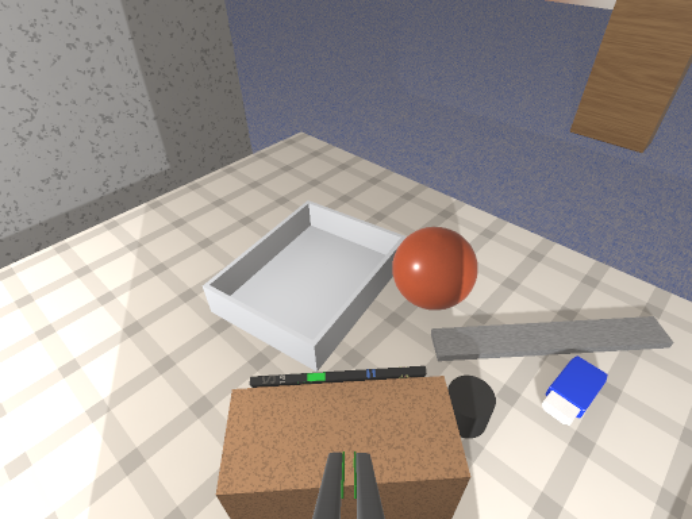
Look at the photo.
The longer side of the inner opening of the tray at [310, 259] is 5 inches.
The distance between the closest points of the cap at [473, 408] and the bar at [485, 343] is 1 inch.
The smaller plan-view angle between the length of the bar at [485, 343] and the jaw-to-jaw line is 4°.
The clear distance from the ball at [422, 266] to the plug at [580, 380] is 3 inches.
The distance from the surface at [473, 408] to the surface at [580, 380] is 3 inches.
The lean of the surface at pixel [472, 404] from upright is 90°.
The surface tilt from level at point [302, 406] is 0°.
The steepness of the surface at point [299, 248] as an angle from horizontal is 1°.
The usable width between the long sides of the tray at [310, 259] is 4 inches.
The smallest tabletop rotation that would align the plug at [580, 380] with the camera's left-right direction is 43°.
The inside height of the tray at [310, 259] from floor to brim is 1 inch.
